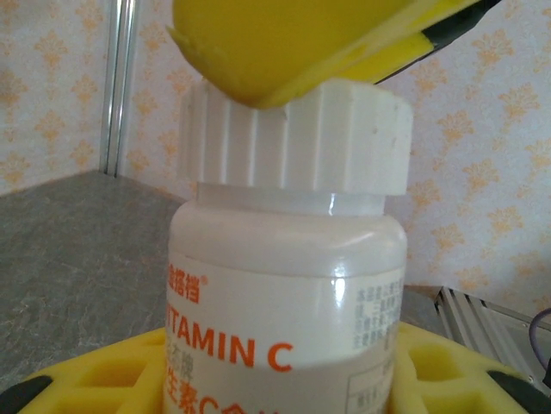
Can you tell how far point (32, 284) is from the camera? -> Depth: 37.9 centimetres.
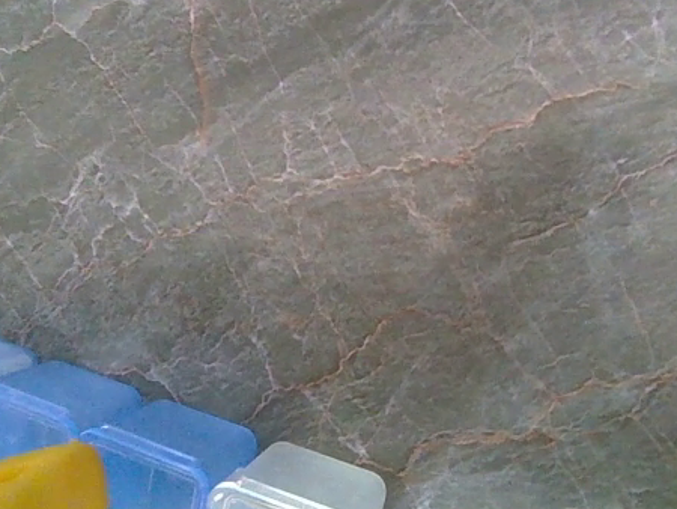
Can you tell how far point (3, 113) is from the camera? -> Depth: 14.2 centimetres.
